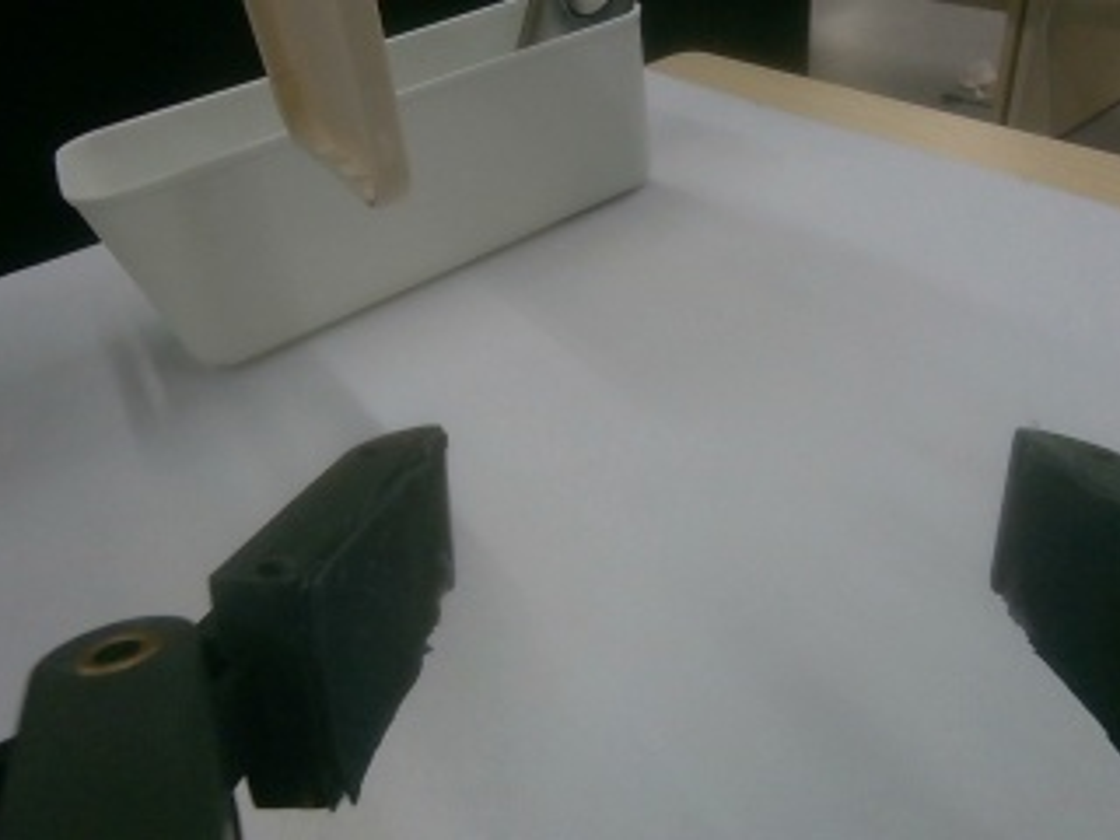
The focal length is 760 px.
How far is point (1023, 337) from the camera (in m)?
0.307
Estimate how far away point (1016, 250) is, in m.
0.353
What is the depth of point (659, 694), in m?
0.215
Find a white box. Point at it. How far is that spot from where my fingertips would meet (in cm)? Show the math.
Where the fingertips would meet: at (716, 464), depth ≈ 11.2 cm
White box: at (253, 250), depth ≈ 33.5 cm
Forward = object depth − fingertip depth = 33.5 − 11.2 = 22.3 cm
Right of the fingertips ≈ -18.7 cm
Down from the fingertips ≈ -8.2 cm
Total distance = √(forward² + right² + down²) = √(22.3² + (-18.7)² + (-8.2)²) = 30.2 cm
